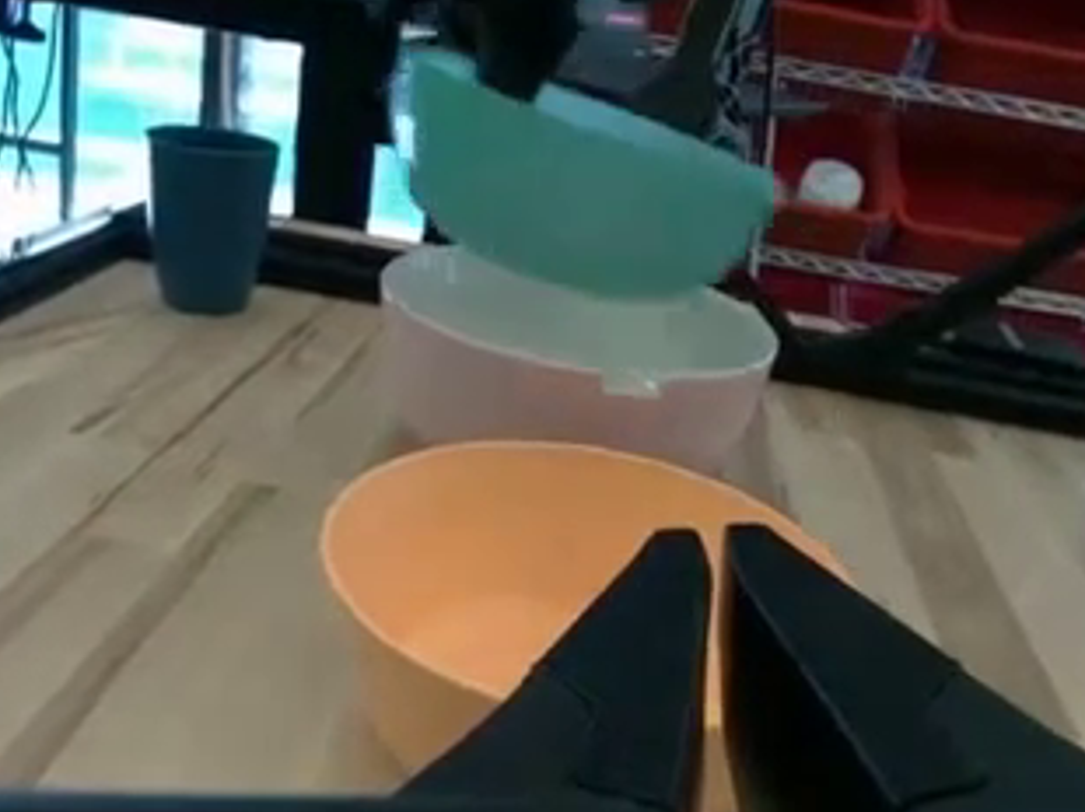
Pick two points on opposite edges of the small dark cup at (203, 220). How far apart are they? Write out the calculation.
True span ~ 7.0 cm
Opposite edges: (148, 220), (267, 220)
Apparent span = 267 - 148 = 119 px
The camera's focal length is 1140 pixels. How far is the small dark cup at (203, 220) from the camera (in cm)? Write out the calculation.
Depth = focal length * true span / apparent span = 1140 * 7.0 / 119 = 67.1 cm
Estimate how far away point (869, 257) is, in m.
2.246
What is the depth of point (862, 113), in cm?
213.1
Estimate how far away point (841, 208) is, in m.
2.169
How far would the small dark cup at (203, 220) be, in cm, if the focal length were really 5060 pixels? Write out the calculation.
Depth = focal length * true span / apparent span = 5060 * 7.0 / 119 = 297.6 cm
